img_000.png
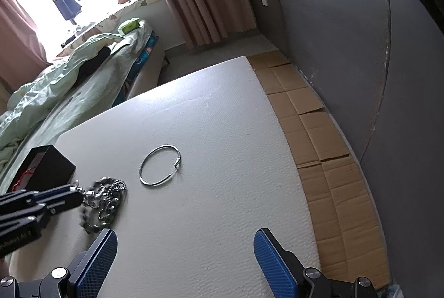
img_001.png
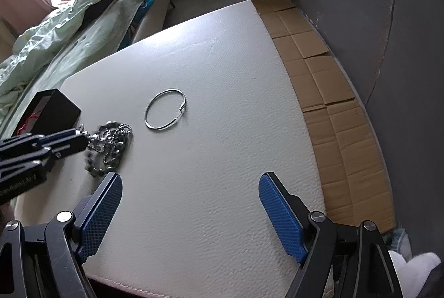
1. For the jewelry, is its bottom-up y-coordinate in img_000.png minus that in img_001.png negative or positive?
negative
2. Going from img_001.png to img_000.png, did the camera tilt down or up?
up
